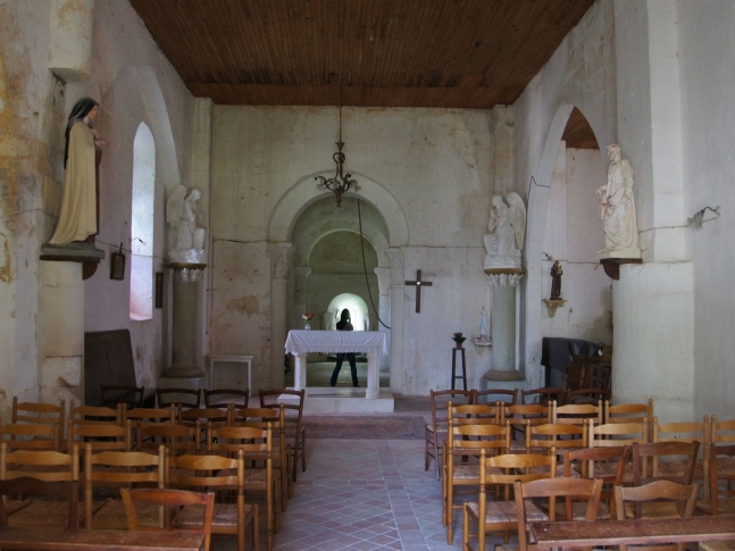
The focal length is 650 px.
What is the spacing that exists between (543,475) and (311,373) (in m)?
11.6

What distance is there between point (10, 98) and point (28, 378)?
2.36 meters

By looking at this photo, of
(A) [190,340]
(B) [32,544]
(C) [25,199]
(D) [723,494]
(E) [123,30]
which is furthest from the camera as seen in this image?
(A) [190,340]

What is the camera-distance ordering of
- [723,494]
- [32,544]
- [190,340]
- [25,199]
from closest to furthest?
[32,544] → [723,494] → [25,199] → [190,340]

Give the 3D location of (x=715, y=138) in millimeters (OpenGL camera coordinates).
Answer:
(3019, 1194, -5567)

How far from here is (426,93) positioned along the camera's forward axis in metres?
11.1

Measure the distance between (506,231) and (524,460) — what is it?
7.63 meters

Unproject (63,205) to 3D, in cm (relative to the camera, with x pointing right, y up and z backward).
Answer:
(-264, 61, -573)

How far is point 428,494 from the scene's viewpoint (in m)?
5.62

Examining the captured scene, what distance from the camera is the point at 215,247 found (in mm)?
11599

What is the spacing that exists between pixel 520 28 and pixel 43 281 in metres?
6.53

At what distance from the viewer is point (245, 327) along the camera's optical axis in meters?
11.5

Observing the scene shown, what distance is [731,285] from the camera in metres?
5.30

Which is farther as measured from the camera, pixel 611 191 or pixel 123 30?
pixel 123 30

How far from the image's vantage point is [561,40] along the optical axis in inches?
350

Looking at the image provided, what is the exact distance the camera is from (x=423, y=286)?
11.7 m

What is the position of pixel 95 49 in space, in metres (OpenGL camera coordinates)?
(-2.91, 2.42, -7.07)

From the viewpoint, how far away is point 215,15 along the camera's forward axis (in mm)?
8372

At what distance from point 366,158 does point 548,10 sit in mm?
4536

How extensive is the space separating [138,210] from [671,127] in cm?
731

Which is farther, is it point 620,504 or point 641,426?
point 641,426

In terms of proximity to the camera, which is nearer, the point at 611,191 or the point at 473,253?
the point at 611,191

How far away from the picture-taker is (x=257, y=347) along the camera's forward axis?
1147 cm
